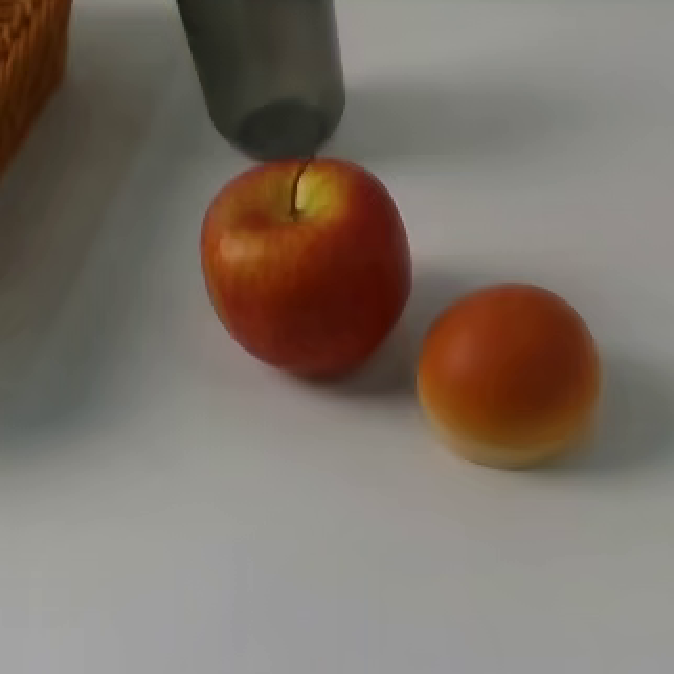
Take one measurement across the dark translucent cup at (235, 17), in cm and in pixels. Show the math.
Real size ≈ 6.5 cm
Edge pixels: (182, 24), (334, 5)
Size in the image = √((334 - 182)² + (24 - 5)²) = 153 px
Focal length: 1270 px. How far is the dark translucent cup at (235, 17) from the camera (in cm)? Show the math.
Distance from the camera = focal length × real size / size in the image = 1270 × 6.5 / 153 = 54.0 cm
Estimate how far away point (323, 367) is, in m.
0.481
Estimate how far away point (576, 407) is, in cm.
44.7
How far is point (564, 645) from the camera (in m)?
0.419
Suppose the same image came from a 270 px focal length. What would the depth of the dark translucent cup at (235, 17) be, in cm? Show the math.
Distance from the camera = focal length × real size / size in the image = 270 × 6.5 / 153 = 11.5 cm
